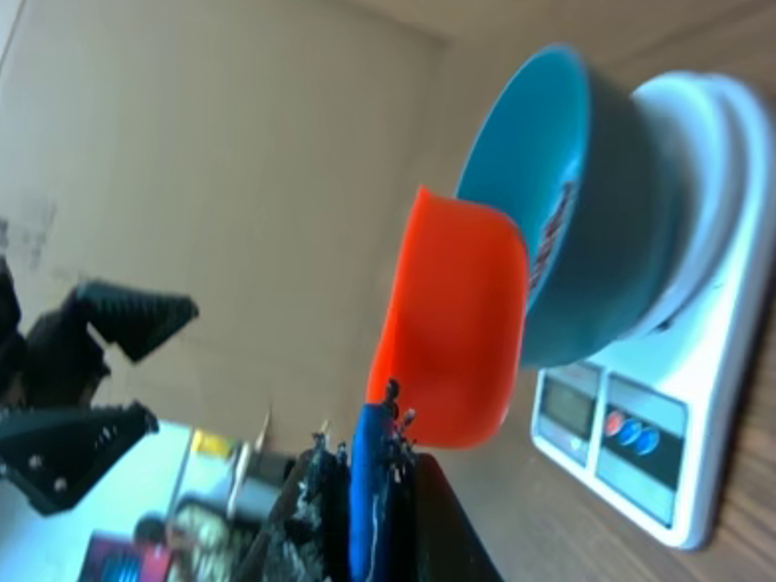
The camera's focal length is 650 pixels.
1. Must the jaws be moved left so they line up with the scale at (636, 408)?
Nope
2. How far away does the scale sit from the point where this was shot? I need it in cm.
It's roughly 31.0 cm from the lens.
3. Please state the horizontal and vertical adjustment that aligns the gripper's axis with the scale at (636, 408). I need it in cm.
The gripper should go 11.8 cm to the right and 12.8 cm down.
